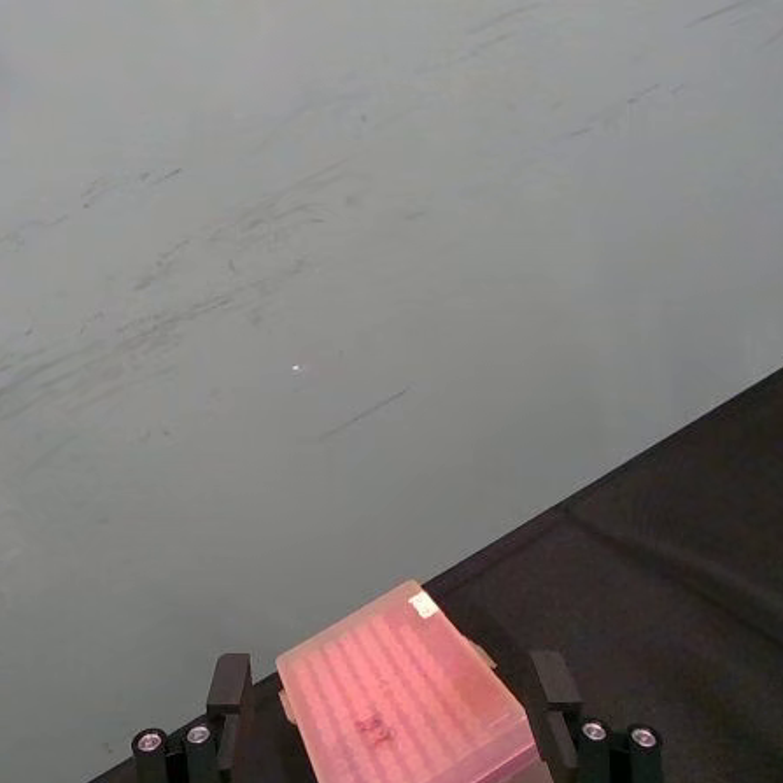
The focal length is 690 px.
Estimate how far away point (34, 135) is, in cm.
60.5
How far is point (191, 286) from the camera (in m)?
0.67
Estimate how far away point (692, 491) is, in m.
0.39
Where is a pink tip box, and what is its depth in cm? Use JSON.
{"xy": [407, 719], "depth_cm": 24.9}
